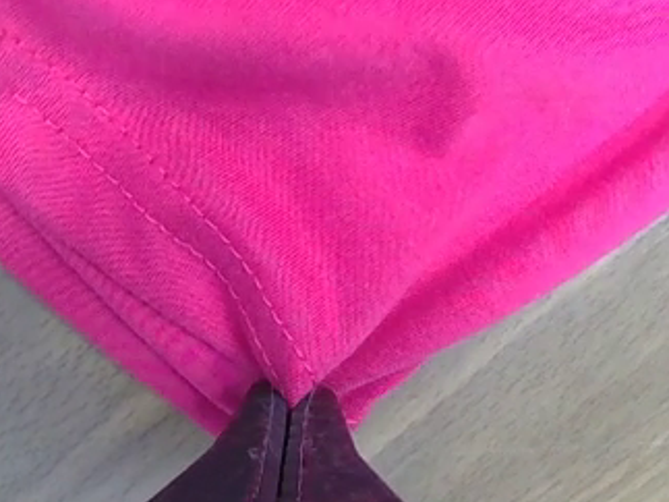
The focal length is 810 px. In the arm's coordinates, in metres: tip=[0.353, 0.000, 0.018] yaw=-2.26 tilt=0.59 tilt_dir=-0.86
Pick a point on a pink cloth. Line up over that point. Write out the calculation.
Pink cloth: at (291, 86)
Where the gripper would land: (293, 389)
Gap right in the image ≈ 0.000 m
Gap up in the image ≈ 0.055 m
Image right, in the arm's axes = (cos(yaw), sin(yaw)) = (cos(-2.26), sin(-2.26)) = (-0.636, -0.772)
Image up, in the arm's axes = (-sin(yaw), cos(yaw)) = (0.772, -0.636)
Move = gap right * image right + gap up * image up = 0.000 * (-0.636, -0.772) + 0.055 * (0.772, -0.636) = (0.042, -0.035) m
Target = tip + move = (0.353, 0.000) + (0.042, -0.035) = (0.395, -0.035) m
Distance to move = sqrt(0.042^2 + (-0.035)^2) = 0.055 m
Lined up before moving (within 0.02 m)? 0.055 >= 0.02, so no
